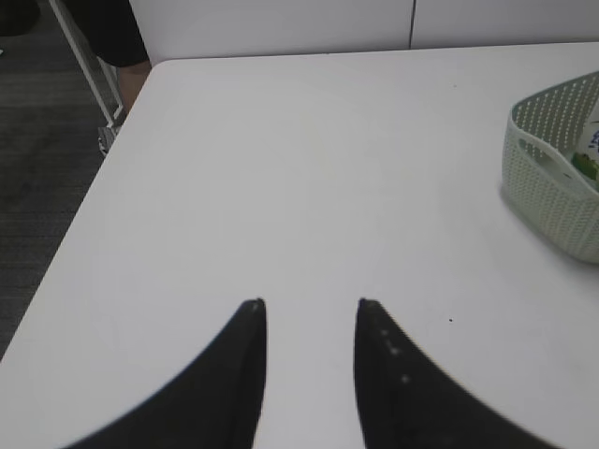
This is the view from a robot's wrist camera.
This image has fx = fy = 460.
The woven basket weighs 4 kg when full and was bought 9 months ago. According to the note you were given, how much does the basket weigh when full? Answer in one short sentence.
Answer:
It weighs 4 kg when full.
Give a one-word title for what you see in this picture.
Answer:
Tabletop
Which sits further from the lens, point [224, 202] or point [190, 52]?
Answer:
Point [190, 52].
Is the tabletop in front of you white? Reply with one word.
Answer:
Yes
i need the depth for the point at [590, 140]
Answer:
0.42 meters.
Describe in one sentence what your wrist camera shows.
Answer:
A mostly empty white tabletop with part of a pale grey-green woven basket at the right edge and two dark gripper fingers at the bottom.
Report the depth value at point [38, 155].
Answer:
1.71 meters.
